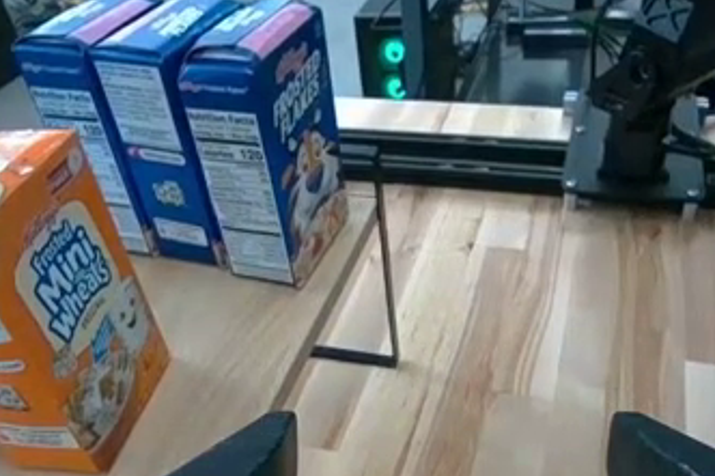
By how much, and which way, is the blue cereal box near <138, 57> off to the side of the gripper?
=> Left by 12.7 centimeters.
what's the forward distance to the blue cereal box near <138, 57> from the fingertips along the approach axis
=> Approx. 23.5 centimeters.
how about the blue cereal box near <138, 57>, up or down from the tool axis in the gripper cam?
=> Up.
